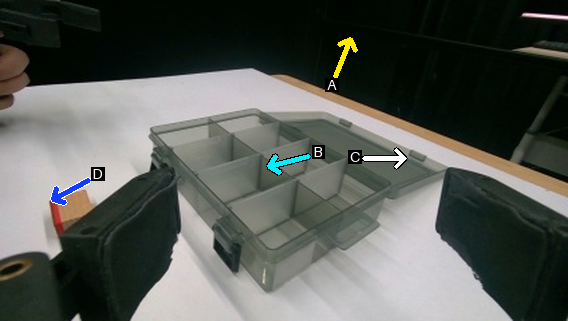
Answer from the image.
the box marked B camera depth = 0.26 metres
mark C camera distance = 0.36 metres
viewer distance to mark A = 1.55 metres
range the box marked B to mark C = 0.19 metres
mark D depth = 0.22 metres
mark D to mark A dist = 1.58 metres
